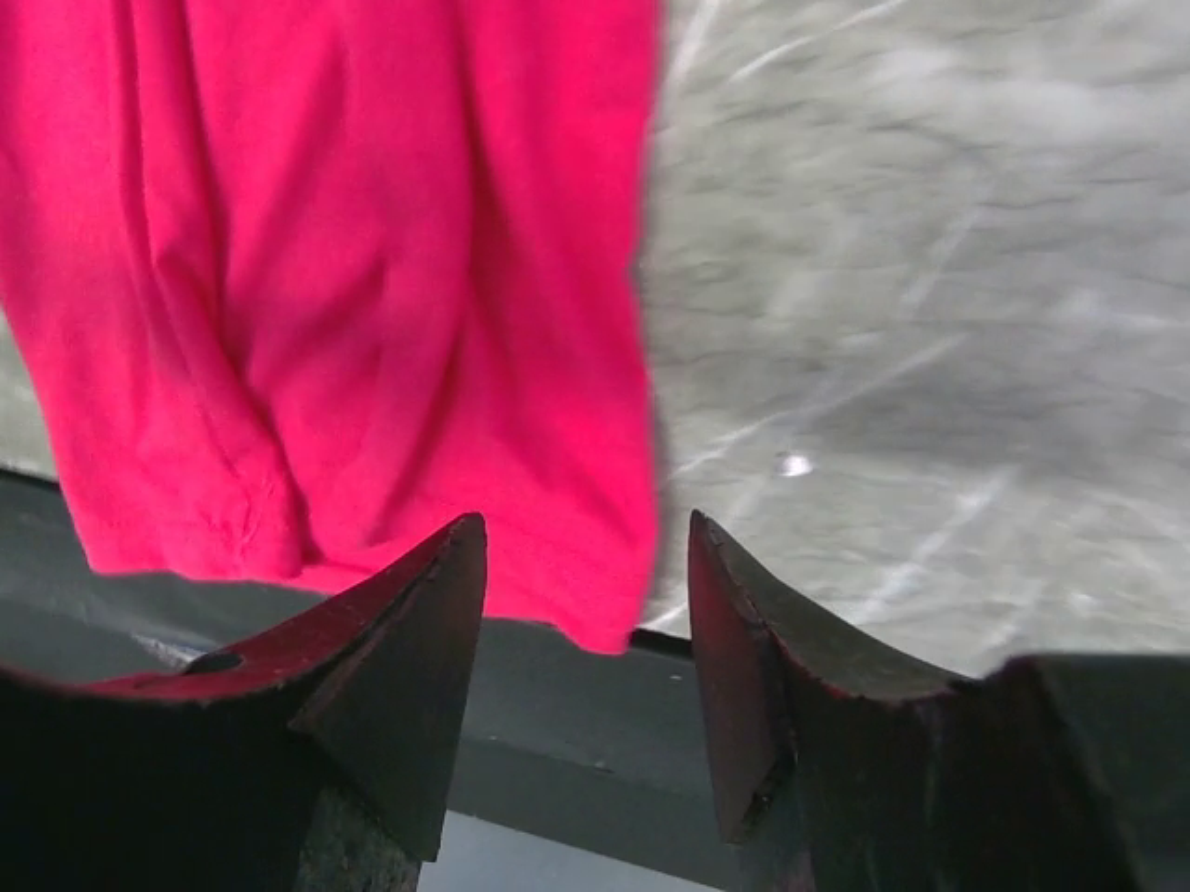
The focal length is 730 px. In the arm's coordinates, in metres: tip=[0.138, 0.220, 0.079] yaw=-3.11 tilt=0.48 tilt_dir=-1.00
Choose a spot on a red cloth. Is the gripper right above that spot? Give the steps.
Red cloth: at (320, 240)
Where the gripper would land: (655, 403)
Gap right in the image ≈ -0.096 m
Gap up in the image ≈ 0.043 m
Image right, in the arm's axes = (cos(yaw), sin(yaw)) = (cos(-3.11), sin(-3.11)) = (-1.000, -0.032)
Image up, in the arm's axes = (-sin(yaw), cos(yaw)) = (0.032, -1.000)
Move = gap right × image right + gap up × image up = -0.096 × (-1.000, -0.032) + 0.043 × (0.032, -1.000) = (0.097, -0.040) m
Target = tip + move = (0.138, 0.220) + (0.097, -0.040) = (0.235, 0.180) m
Length of the move = √(0.097² + (-0.040)²) = 0.105 m
Lined up (within 0.02 m)? 0.105 ≥ 0.02, so no
